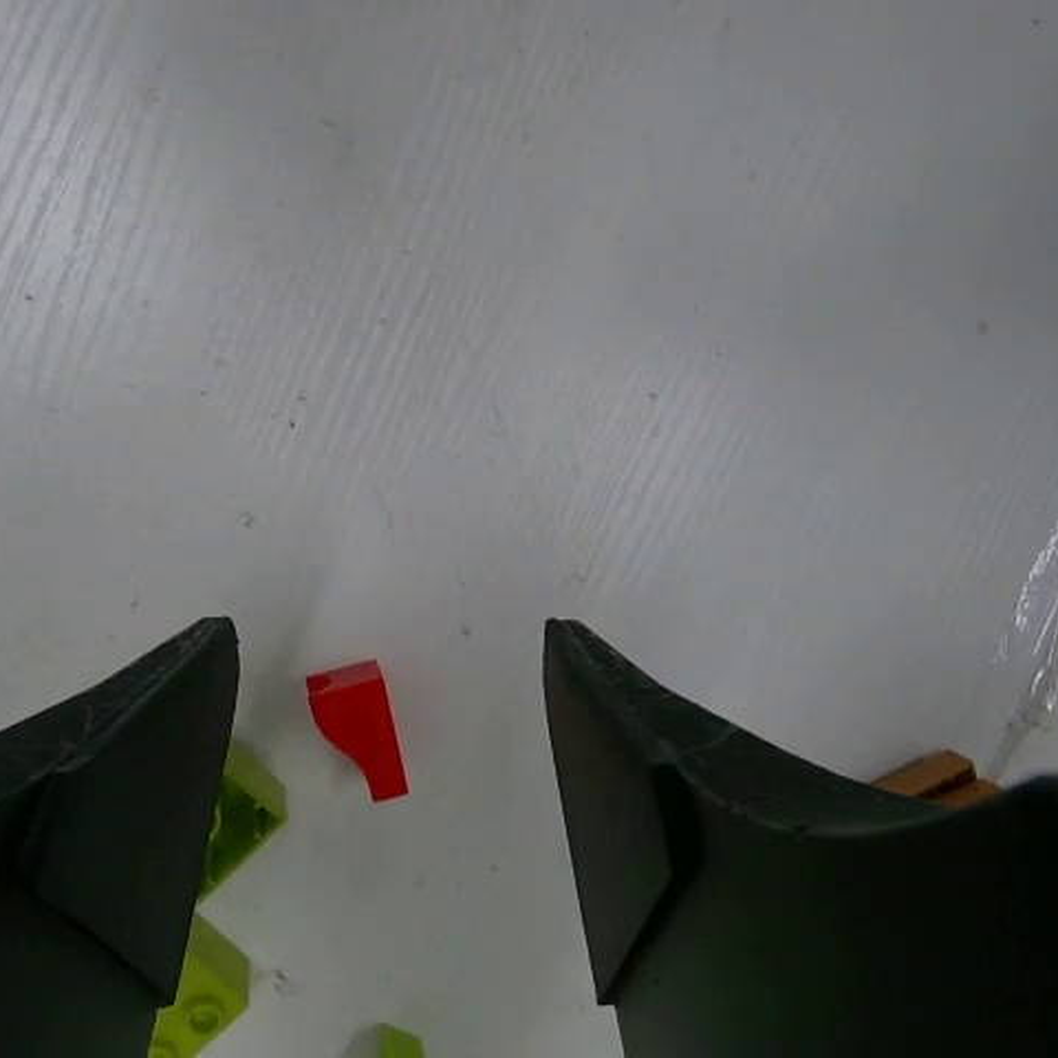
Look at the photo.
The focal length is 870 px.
- Interpolating halfway from the orange lego at [933, 772] toward the red lego at [358, 728], is the new point to the left or right of where you started?
= left
- If this photo were printed as a transparency, would the orange lego at [933, 772] appear on the left or right when viewed face-down?
= left
- Would the red lego at [358, 728] be in the half of this photo touching the neighbouring image if the neighbour went on the right?
= no
